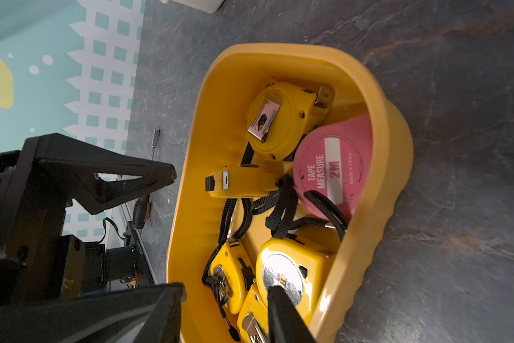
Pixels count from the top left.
The arm brings its fingertips to the pink rounded tape measure by translating the gripper seven centimetres right, two centimetres up and eight centimetres forward.
